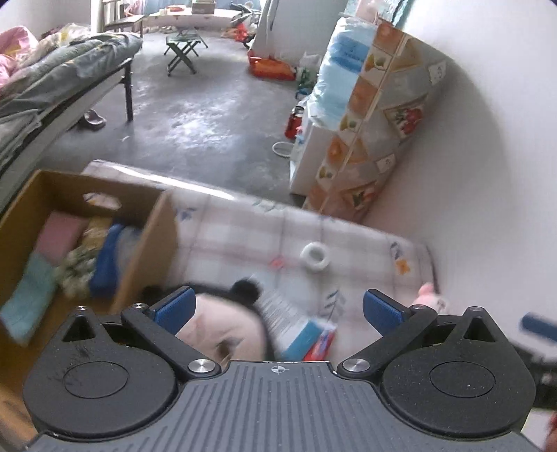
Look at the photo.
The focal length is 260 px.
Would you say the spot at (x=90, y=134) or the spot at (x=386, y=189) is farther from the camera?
The spot at (x=90, y=134).

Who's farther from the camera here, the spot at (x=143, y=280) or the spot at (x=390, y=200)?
The spot at (x=390, y=200).

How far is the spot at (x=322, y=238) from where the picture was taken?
0.450 m.

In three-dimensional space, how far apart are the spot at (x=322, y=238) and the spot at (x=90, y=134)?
1.363 m.

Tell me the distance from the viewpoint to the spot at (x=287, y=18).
1.643 m.

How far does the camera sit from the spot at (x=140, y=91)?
1.403 m.

